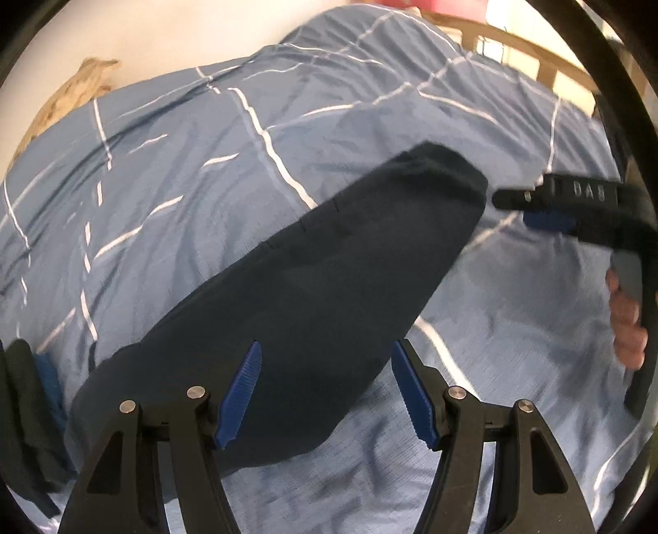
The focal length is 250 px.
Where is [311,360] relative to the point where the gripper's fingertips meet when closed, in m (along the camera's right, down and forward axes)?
(-0.008, 0.015, 0.017)

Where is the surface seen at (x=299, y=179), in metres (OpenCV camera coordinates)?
(-0.031, -0.116, 0.278)

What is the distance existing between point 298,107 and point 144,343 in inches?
14.98

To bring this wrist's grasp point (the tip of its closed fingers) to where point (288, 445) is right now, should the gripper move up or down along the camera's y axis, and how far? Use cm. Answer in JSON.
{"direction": "down", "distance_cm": 6.9}

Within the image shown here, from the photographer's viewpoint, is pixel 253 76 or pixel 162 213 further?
pixel 253 76

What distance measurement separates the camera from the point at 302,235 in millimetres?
216

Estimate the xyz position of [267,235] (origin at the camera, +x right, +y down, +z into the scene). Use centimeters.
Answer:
(-5.7, -4.3, 24.2)

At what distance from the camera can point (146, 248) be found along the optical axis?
24.3 cm

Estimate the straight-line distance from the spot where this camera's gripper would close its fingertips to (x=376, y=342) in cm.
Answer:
4.2

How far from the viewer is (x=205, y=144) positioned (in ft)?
0.981

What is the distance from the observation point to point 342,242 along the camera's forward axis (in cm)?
20.2

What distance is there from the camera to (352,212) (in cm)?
22.1

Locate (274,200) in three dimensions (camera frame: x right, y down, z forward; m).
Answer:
(-0.056, -0.086, 0.264)

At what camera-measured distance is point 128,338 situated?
0.676 feet

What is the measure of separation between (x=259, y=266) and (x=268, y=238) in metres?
0.031

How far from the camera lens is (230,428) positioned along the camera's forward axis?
0.066 m

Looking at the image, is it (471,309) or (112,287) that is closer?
(471,309)

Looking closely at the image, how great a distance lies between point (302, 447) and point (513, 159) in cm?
39.6

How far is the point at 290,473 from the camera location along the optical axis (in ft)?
0.463

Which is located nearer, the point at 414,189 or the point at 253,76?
the point at 414,189

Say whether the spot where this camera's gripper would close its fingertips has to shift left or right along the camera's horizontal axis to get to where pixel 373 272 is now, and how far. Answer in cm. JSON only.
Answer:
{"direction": "right", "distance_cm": 3.3}

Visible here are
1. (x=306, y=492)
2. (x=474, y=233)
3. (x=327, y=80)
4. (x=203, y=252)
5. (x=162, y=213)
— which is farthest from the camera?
(x=327, y=80)

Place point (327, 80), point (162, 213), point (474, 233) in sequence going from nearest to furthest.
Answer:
point (474, 233) → point (162, 213) → point (327, 80)

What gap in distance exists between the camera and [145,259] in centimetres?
23.8

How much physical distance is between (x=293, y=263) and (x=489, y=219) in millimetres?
200

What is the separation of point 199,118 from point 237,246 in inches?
10.65

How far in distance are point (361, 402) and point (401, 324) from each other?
6.0 cm
